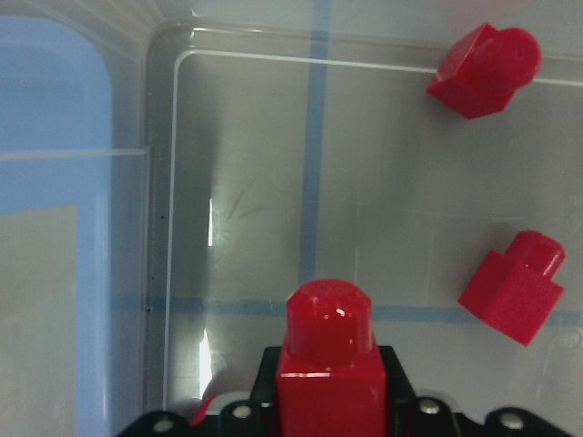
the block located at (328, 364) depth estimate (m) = 0.127
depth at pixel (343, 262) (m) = 0.251
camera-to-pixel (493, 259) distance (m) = 0.238
